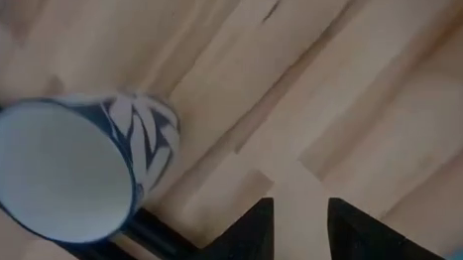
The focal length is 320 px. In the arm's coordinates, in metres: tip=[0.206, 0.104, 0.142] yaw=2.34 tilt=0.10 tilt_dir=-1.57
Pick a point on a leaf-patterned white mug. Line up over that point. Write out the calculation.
Leaf-patterned white mug: pixel (66, 167)
Spot straight below the gripper: (304, 129)
Offset right in the image ≈ -0.124 m
Offset up in the image ≈ 0.000 m
Image right, in the arm's axes = (cos(yaw), sin(yaw)) = (cos(2.34), sin(2.34)) = (-0.696, 0.718)
Image up, in the arm's axes = (-sin(yaw), cos(yaw)) = (-0.718, -0.696)
Move = offset right × image right + offset up × image up = -0.124 × (-0.696, 0.718) + 0.000 × (-0.718, -0.696) = (0.086, -0.089) m
Goal = tip + move = (0.206, 0.104) + (0.086, -0.089) = (0.292, 0.015) m
Distance to move = √(0.086² + (-0.089)²) = 0.124 m
Lined up before moving (within 0.02 m)? 0.124 ≥ 0.02, so no
